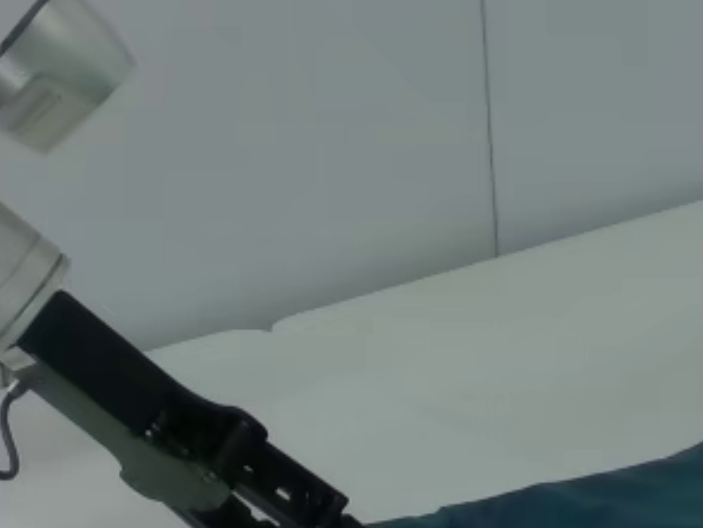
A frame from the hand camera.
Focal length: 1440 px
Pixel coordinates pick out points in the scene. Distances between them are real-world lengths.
measured distance pixel (579, 192) to pixel (565, 328)	20.7 centimetres
pixel (579, 192) or pixel (369, 342) farther away	pixel (579, 192)
pixel (675, 393)/pixel (670, 156) farther from lens	pixel (670, 156)
pixel (407, 416) depth value	76.6 centimetres
pixel (565, 328) range from camera	88.0 centimetres
viewer distance to pixel (242, 259)	92.3 centimetres
3D dist pixel (407, 416) to pixel (242, 259)	20.4 centimetres
